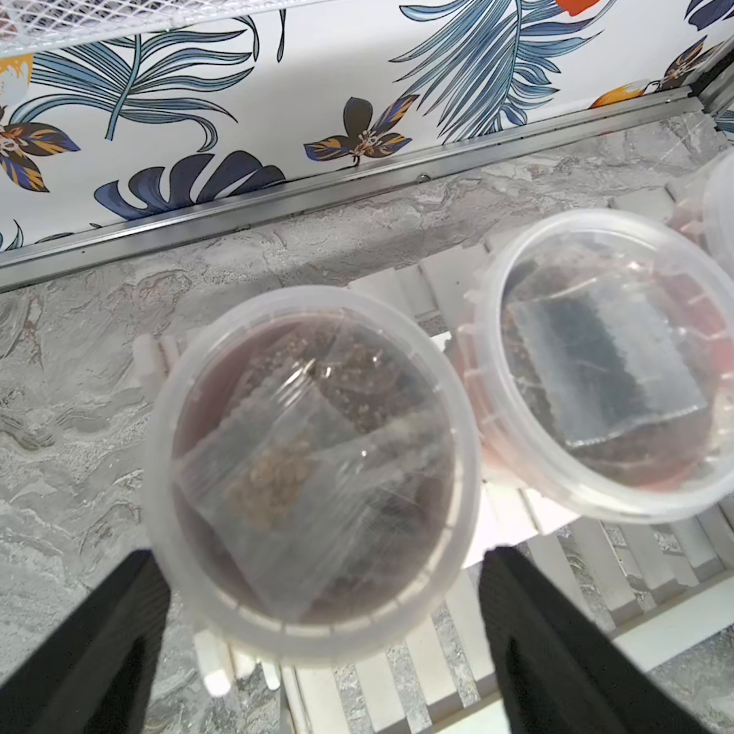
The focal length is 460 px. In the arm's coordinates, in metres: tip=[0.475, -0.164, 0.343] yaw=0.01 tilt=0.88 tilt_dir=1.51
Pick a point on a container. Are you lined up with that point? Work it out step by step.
Container: at (613, 350)
Where the gripper would land if it went straight down: (296, 540)
Gap right in the picture ≈ 0.068 m
Gap up in the picture ≈ 0.044 m
Picture right, in the arm's axes = (cos(yaw), sin(yaw)) = (cos(0.01), sin(0.01)) = (1.000, 0.010)
Picture up, in the arm's axes = (-sin(yaw), cos(yaw)) = (-0.010, 1.000)
Move = gap right · picture right + gap up · picture up = 0.068 · (1.000, 0.010) + 0.044 · (-0.010, 1.000) = (0.068, 0.045) m
Target = tip + move = (0.475, -0.164) + (0.068, 0.045) = (0.543, -0.119) m
Length of the move = √(0.068² + 0.045²) = 0.082 m
Lined up (within 0.02 m)? 0.082 ≥ 0.02, so no
